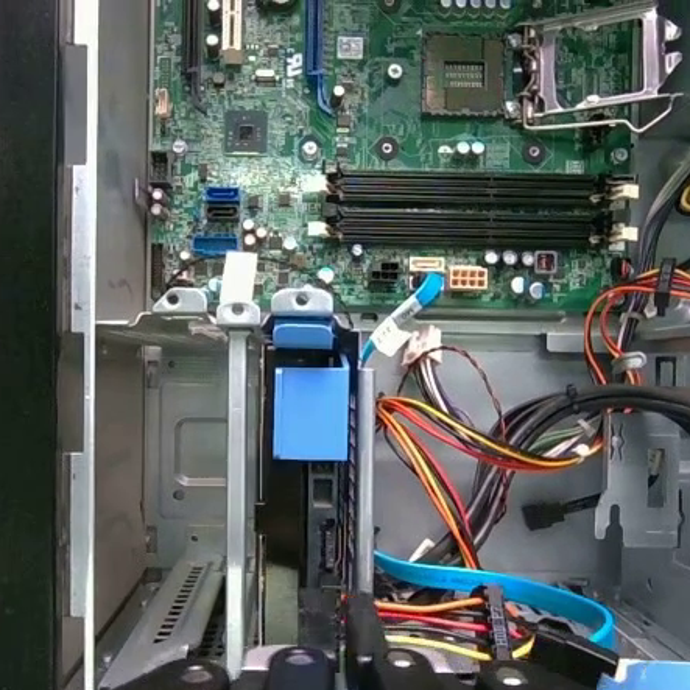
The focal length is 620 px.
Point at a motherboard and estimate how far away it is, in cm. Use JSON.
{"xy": [340, 139], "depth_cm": 31.5}
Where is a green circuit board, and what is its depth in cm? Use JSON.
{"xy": [237, 131], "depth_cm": 31.5}
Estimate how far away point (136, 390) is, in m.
0.313
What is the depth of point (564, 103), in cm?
31.3
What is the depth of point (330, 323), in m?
0.174
